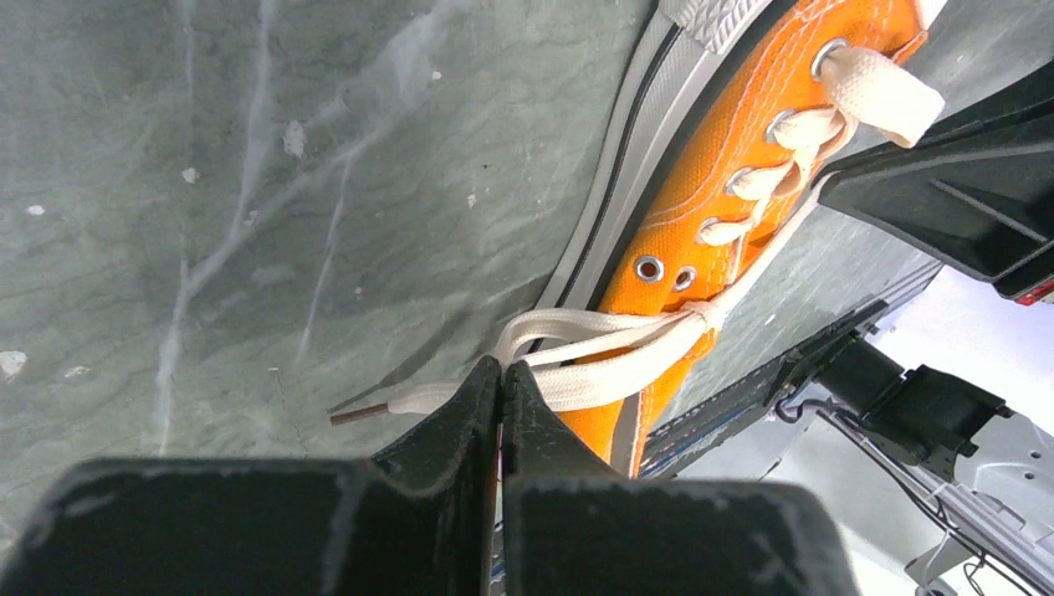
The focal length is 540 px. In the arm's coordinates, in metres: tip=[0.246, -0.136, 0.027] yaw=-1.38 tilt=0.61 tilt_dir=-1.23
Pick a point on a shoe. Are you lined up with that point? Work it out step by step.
Shoe: at (758, 75)
Spot straight below the gripper: (454, 304)
Error right in the picture ≈ 0.067 m
Error up in the picture ≈ 0.068 m
Picture right, in the arm's axes = (cos(yaw), sin(yaw)) = (cos(-1.38), sin(-1.38)) = (0.190, -0.982)
Picture up, in the arm's axes = (-sin(yaw), cos(yaw)) = (0.982, 0.190)
Move = error right × picture right + error up × picture up = 0.067 × (0.190, -0.982) + 0.068 × (0.982, 0.190) = (0.080, -0.053) m
New position = tip + move = (0.246, -0.136) + (0.080, -0.053) = (0.326, -0.189) m
Length of the move = √(0.080² + (-0.053)²) = 0.096 m
Lined up (within 0.02 m)? 0.096 ≥ 0.02, so no
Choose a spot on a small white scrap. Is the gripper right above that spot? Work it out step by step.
Small white scrap: at (295, 139)
Spot straight below the gripper: (454, 304)
Error right in the picture ≈ -0.031 m
Error up in the picture ≈ 0.066 m
Picture right, in the arm's axes = (cos(yaw), sin(yaw)) = (cos(-1.38), sin(-1.38)) = (0.190, -0.982)
Picture up, in the arm's axes = (-sin(yaw), cos(yaw)) = (0.982, 0.190)
Move = error right × picture right + error up × picture up = -0.031 × (0.190, -0.982) + 0.066 × (0.982, 0.190) = (0.059, 0.043) m
New position = tip + move = (0.246, -0.136) + (0.059, 0.043) = (0.305, -0.093) m
Length of the move = √(0.059² + 0.043²) = 0.073 m
Lined up (within 0.02 m)? 0.073 ≥ 0.02, so no
